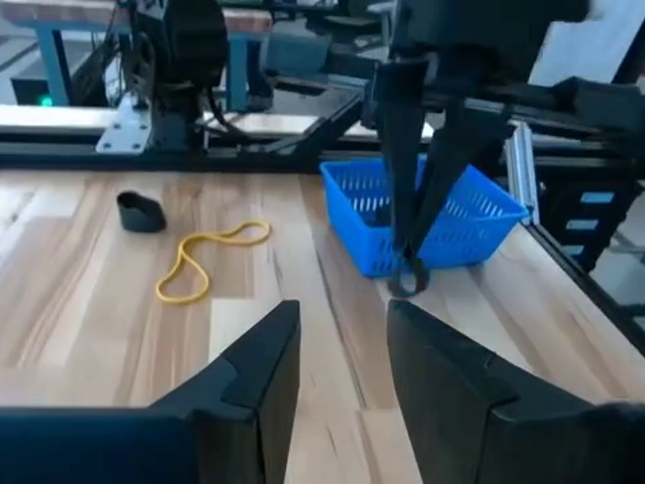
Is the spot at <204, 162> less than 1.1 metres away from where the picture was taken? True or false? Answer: True
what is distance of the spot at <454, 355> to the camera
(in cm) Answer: 7.5 centimetres
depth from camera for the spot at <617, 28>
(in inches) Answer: 83.7 inches
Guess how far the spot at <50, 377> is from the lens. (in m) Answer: 0.257 metres
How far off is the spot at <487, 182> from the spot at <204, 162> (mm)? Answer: 292 millimetres
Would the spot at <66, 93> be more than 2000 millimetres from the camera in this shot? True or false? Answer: False
